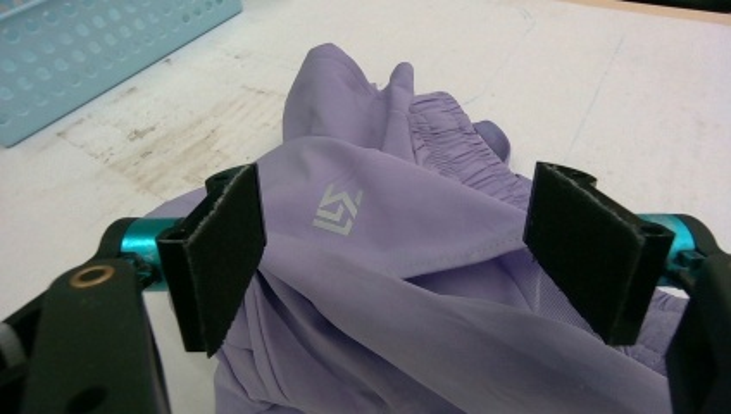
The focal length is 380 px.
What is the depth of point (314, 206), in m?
0.16
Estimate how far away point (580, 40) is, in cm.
30.9
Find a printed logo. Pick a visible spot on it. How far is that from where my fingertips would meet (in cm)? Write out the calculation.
Where the fingertips would meet: pixel (394, 228), depth ≈ 11.2 cm
Printed logo: pixel (337, 202), depth ≈ 16.0 cm
Forward = object depth - fingertip depth = 16.0 - 11.2 = 4.8 cm
Right of the fingertips ≈ -2.1 cm
Down from the fingertips ≈ -0.8 cm
Straight-line distance = √(forward² + right² + down²) = √(4.8² + (-2.1)² + (-0.8)²) = 5.3 cm
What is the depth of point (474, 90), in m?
0.28
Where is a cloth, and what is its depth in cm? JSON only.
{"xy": [407, 316], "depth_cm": 10.7}
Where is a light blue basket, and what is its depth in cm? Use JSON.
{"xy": [76, 45], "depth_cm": 32.6}
